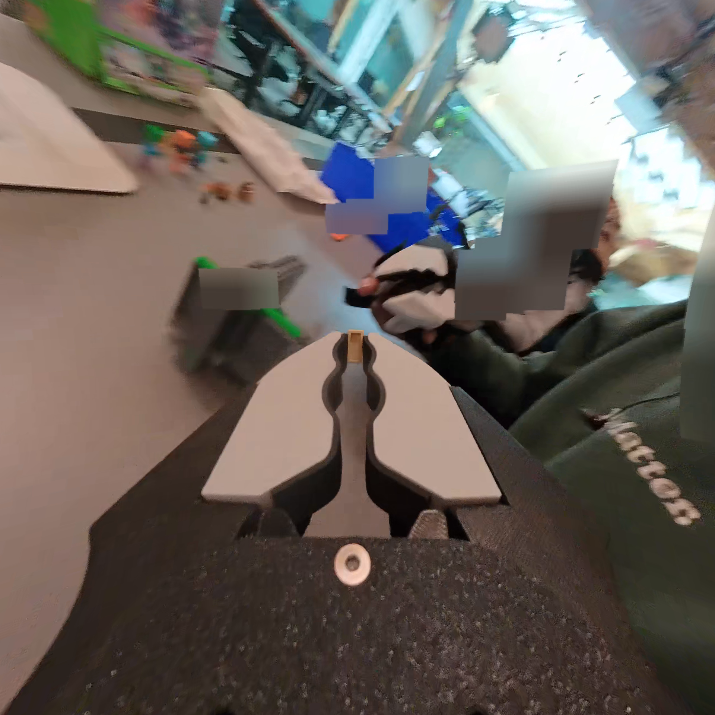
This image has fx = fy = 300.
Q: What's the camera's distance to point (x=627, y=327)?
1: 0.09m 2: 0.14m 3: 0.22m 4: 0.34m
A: 4: 0.34m
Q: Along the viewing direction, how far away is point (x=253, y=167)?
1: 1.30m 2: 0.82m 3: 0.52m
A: 3: 0.52m
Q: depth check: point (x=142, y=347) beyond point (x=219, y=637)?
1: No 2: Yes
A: 2: Yes
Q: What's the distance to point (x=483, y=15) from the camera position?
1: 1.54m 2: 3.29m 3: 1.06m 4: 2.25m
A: 4: 2.25m
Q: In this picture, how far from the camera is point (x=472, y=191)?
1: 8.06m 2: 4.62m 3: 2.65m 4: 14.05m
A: 2: 4.62m
